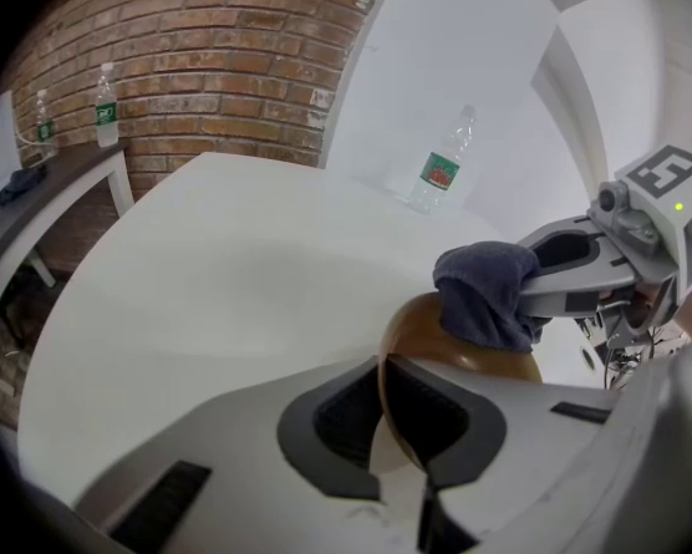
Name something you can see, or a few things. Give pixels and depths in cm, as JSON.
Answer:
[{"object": "white tabletop", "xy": [215, 274], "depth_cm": 14.6}]

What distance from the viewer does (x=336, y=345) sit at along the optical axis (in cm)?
13.8

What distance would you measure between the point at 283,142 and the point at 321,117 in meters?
0.128

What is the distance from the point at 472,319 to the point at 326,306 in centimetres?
11.1

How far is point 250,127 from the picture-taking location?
0.399m

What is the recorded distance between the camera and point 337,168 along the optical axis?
0.365 m

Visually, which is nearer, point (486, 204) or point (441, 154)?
point (441, 154)

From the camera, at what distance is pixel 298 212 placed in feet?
0.770

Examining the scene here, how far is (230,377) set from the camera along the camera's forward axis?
0.341 ft

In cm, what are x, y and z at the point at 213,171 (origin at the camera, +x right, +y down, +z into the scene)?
(-22.1, -16.6, 25.1)

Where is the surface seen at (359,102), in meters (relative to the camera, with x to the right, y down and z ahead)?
(0.014, -0.327, 0.269)

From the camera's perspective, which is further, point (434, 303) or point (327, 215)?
point (327, 215)

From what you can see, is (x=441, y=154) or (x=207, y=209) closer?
(x=207, y=209)

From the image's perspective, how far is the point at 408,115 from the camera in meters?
0.287

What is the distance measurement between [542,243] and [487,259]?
0.078m

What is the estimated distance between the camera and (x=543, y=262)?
0.107 meters

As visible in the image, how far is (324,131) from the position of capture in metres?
0.440

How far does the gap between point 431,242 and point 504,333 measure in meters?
0.210
